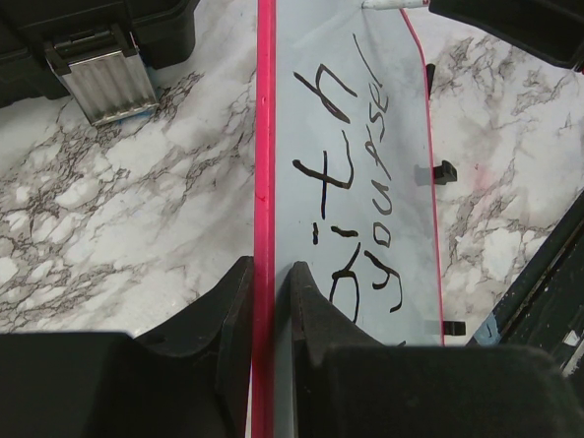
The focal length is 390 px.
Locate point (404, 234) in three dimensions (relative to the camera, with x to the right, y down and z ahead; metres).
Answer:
(0.081, 0.011, 0.279)

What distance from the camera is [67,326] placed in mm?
325

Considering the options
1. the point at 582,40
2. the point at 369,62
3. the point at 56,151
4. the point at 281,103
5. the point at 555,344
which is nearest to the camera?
the point at 281,103

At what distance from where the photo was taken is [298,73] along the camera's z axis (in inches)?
6.56

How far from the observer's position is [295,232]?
149mm

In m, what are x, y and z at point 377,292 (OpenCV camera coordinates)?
(0.049, 0.042, 0.220)

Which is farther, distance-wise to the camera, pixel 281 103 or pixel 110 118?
pixel 110 118

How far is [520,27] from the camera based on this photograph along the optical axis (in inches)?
7.76

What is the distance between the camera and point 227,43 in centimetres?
39.6

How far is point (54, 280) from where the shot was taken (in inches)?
13.01

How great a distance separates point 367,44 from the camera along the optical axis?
249mm

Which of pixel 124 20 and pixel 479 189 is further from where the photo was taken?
pixel 479 189

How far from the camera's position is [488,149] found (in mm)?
420

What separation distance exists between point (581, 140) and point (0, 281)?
0.609 m

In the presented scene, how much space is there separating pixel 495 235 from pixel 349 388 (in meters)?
0.425

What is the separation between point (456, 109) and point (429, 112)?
52 millimetres

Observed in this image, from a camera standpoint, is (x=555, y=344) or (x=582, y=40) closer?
(x=582, y=40)

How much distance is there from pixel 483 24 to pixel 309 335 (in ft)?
0.673

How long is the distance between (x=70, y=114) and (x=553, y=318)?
20.53 inches

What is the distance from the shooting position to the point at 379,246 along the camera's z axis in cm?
23.1

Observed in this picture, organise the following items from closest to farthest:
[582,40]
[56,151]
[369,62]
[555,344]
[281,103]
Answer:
[281,103], [582,40], [369,62], [56,151], [555,344]

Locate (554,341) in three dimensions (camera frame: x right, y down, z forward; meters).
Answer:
(0.268, 0.125, 0.392)
